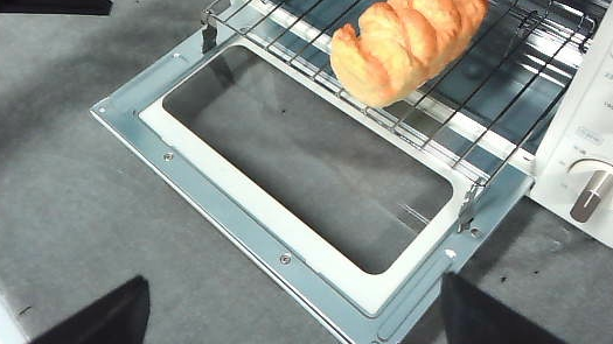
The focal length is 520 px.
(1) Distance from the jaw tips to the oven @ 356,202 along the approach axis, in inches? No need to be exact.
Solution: 10 in.
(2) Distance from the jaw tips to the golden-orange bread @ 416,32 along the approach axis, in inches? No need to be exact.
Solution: 9 in.
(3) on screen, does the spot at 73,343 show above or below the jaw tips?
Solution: Below.
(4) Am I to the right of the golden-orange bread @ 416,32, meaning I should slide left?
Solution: No.
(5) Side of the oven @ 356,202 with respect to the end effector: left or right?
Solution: Right.
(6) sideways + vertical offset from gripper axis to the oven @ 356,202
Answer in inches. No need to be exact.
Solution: Right: 2 in; down: 4 in.
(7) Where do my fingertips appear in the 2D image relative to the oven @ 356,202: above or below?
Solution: Below.
